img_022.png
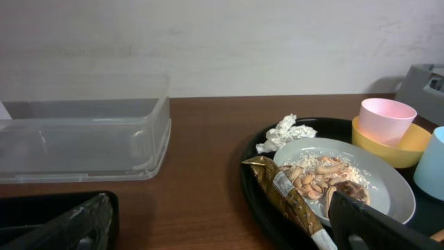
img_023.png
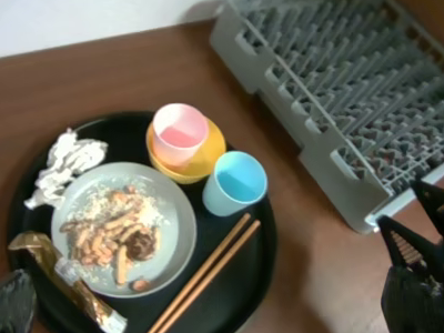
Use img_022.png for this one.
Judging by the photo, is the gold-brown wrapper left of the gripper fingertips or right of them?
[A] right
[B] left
[A]
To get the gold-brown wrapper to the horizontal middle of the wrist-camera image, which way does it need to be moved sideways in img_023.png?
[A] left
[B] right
[B]
